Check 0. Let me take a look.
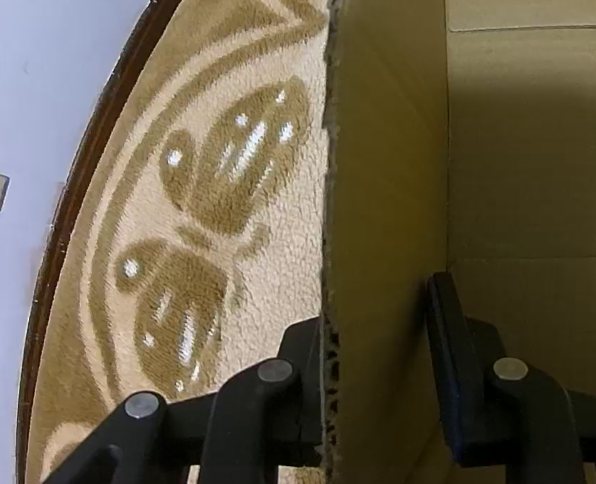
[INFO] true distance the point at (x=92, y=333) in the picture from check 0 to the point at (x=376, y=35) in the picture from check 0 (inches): 11.4
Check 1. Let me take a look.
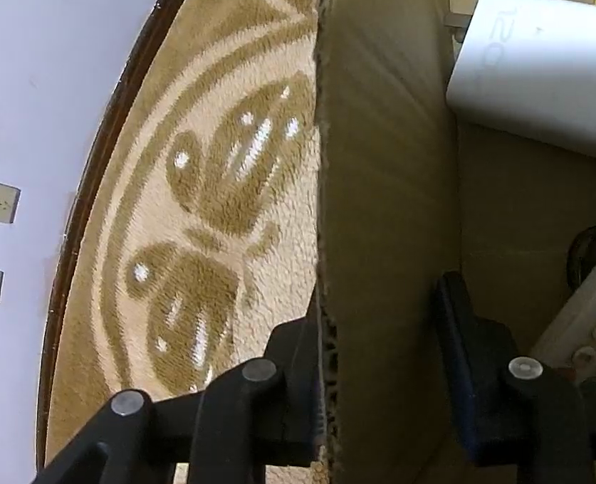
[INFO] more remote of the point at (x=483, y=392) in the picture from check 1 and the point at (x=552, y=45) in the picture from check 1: point at (x=552, y=45) in the picture from check 1
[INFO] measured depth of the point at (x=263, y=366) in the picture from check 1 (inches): 3.3
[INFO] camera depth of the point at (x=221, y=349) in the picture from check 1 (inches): 9.1
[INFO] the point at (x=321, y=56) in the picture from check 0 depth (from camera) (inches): 8.8
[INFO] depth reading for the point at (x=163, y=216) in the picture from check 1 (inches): 10.8
